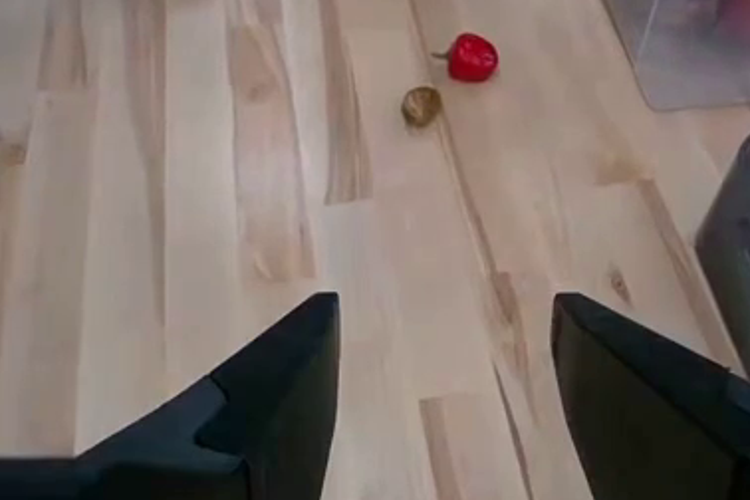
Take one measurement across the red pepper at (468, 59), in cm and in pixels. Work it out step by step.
Real size ≈ 3.3 cm
Edge pixels: (449, 75), (488, 44)
Size in pixels = √((488 - 449)² + (75 - 44)²) = 50 px
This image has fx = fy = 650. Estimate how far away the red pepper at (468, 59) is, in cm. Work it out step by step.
Depth = focal length × real size / size in pixels = 650 × 3.3 / 50 = 42.9 cm
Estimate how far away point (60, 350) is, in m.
0.353
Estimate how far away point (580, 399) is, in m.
0.095
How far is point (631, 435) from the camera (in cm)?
8.0
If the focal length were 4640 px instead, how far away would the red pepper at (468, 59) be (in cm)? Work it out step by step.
Depth = focal length × real size / size in pixels = 4640 × 3.3 / 50 = 306.2 cm
